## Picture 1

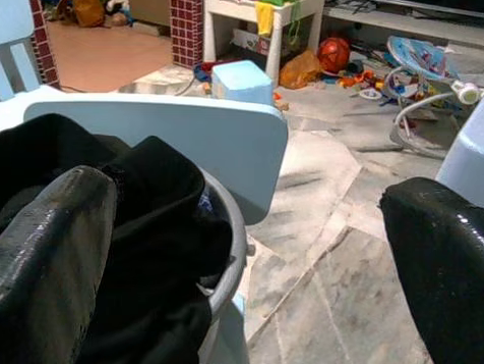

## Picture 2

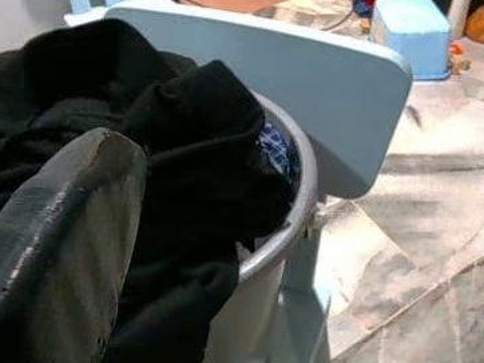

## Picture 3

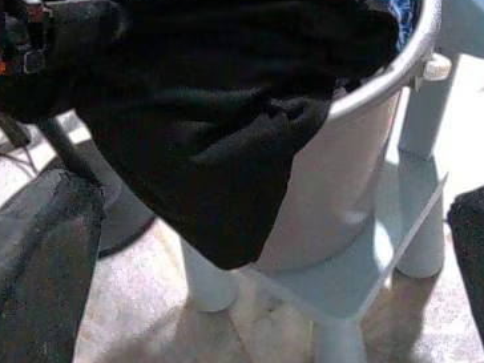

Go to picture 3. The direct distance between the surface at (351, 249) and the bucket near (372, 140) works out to 234 mm.
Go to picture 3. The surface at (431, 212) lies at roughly 786 mm from the camera.
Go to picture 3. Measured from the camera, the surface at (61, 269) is 81 mm away.
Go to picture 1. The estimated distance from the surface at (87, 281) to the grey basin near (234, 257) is 332 mm.
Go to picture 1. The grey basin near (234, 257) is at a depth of 409 mm.
